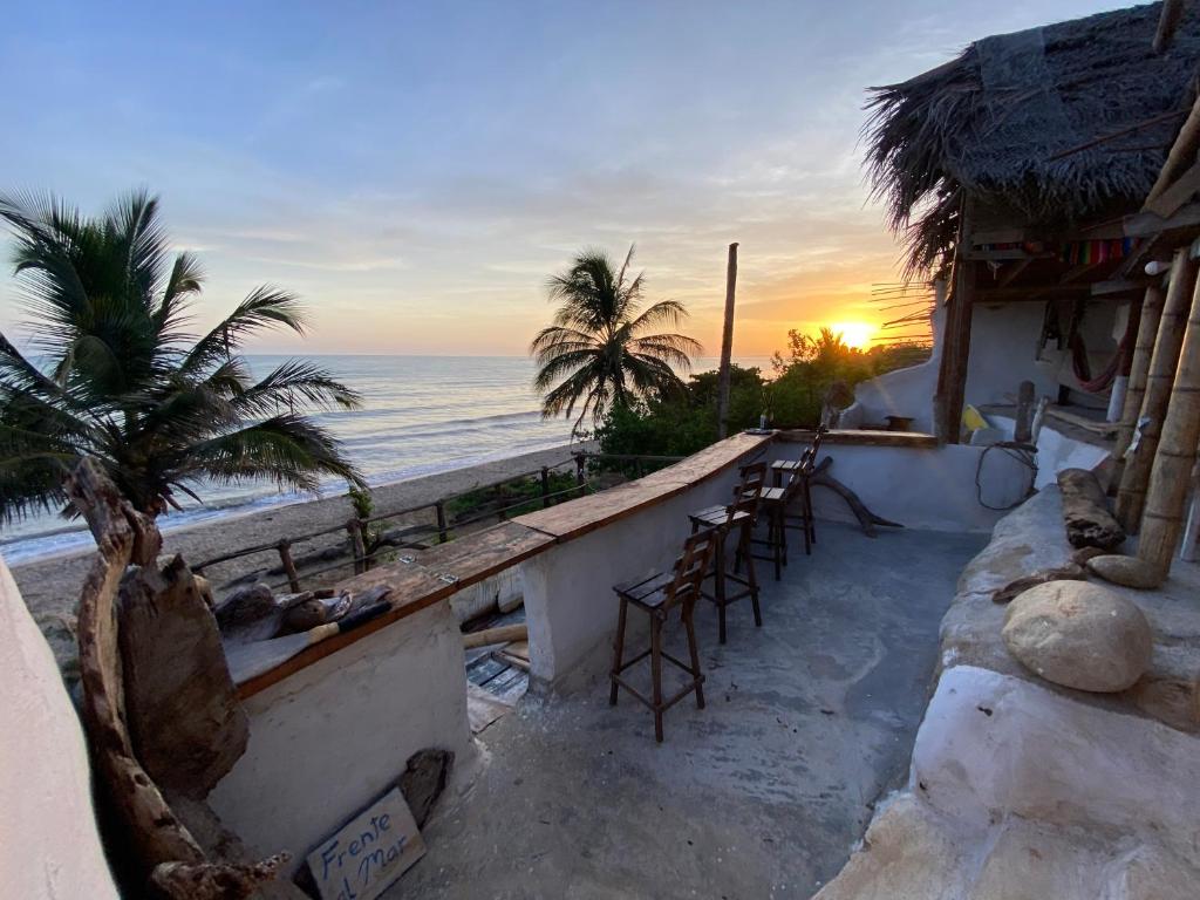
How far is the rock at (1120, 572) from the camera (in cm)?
230.7
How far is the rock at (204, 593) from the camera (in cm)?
174.1
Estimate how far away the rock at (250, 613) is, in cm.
196.7
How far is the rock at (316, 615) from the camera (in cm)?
196.9
